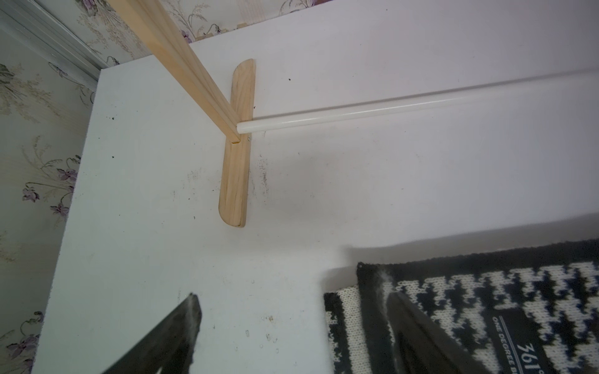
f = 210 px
- Still short of the black-and-white houndstooth scarf after the jaws advance 2 cm straight ahead? (yes/no)
- yes
- Is the black-and-white houndstooth scarf right of the gripper or left of it?
- right
